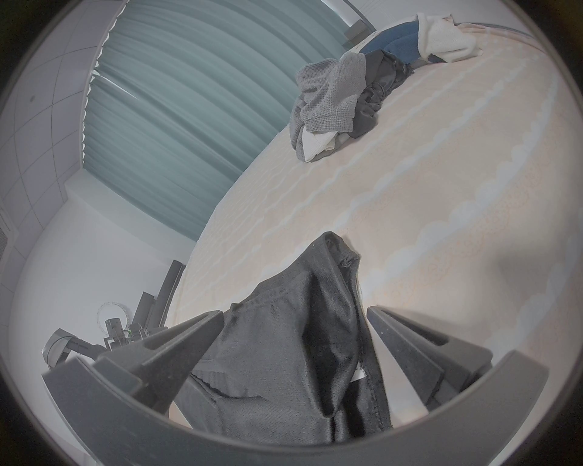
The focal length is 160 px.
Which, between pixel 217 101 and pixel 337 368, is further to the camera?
pixel 217 101

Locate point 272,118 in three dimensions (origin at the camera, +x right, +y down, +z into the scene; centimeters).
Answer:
(-16.0, -100.4, 118.9)

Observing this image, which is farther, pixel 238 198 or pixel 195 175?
pixel 195 175

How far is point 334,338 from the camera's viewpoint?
0.100 meters

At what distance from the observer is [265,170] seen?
2.041ft

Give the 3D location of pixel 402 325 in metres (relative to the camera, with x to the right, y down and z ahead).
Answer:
(0.054, 0.045, 0.060)

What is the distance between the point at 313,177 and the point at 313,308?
0.697 feet

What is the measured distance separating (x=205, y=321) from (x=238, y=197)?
80.7 cm

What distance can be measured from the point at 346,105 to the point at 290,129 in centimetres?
20.8

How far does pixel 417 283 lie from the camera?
8.0 centimetres

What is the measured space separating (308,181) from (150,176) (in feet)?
7.540

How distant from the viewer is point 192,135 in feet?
4.088

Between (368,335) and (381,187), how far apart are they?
131mm

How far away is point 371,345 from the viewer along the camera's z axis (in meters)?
0.081

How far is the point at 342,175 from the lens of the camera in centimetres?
20.2

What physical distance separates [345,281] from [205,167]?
73.34 inches

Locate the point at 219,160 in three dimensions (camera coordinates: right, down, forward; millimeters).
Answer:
(-742, -754, 1473)

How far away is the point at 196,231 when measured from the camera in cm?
229.7

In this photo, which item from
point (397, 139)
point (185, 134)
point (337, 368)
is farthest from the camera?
point (185, 134)

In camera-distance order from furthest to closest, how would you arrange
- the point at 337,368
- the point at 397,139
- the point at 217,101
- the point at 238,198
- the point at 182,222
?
the point at 182,222
the point at 217,101
the point at 238,198
the point at 397,139
the point at 337,368

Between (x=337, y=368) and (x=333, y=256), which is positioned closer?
(x=337, y=368)

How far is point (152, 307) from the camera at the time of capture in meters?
1.605

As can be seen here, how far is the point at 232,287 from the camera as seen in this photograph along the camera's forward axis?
278 mm
